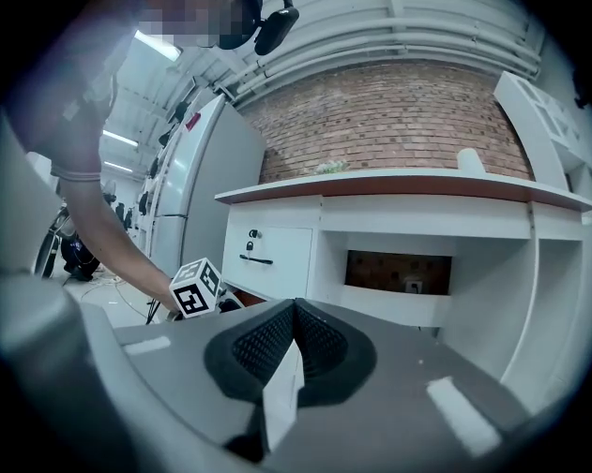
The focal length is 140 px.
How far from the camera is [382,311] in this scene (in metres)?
0.551

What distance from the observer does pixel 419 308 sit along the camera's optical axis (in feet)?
1.547

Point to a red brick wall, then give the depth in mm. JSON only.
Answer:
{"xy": [390, 119], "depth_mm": 690}

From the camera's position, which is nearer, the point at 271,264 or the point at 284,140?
the point at 271,264

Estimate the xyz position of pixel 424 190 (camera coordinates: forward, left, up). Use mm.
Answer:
(198, -234, 83)

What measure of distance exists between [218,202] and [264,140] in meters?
0.722

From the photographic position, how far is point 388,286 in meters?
0.663

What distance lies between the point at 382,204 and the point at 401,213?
0.131ft

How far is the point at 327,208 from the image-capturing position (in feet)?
1.003

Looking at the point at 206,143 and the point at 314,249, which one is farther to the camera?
the point at 206,143

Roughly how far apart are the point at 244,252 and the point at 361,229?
318 millimetres

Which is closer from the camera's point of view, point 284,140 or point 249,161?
point 249,161

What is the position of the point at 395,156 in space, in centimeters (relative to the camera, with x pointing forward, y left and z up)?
(68.3, -60.3, 48.1)

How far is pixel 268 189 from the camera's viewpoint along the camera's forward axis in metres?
0.307

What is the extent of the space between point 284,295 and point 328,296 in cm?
17.0

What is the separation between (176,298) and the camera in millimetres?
184

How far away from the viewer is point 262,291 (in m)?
0.352

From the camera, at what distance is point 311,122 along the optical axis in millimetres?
984
